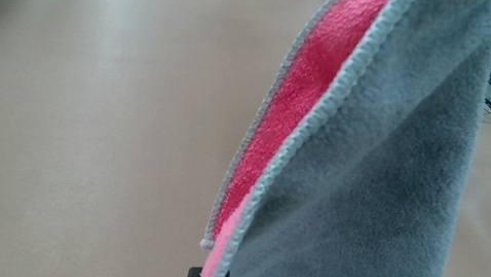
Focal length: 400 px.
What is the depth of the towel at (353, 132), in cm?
16.0
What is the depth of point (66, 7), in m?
0.93
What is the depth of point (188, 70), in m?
0.78
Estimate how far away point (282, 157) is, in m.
0.11
